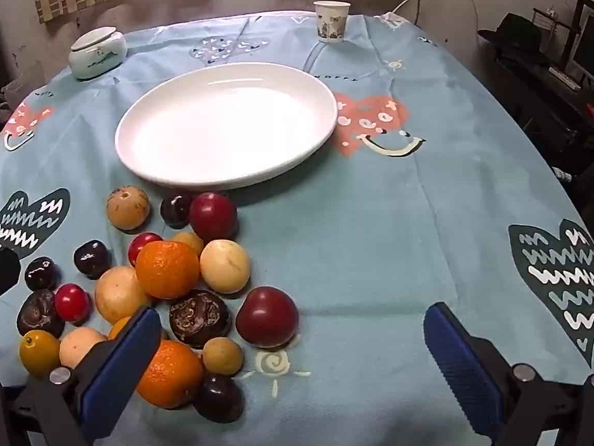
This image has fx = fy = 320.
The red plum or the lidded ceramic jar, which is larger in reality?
The lidded ceramic jar.
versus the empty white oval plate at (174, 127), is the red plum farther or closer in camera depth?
Closer.
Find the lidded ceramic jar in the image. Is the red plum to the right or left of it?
Right.
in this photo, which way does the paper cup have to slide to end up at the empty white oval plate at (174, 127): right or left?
Left.
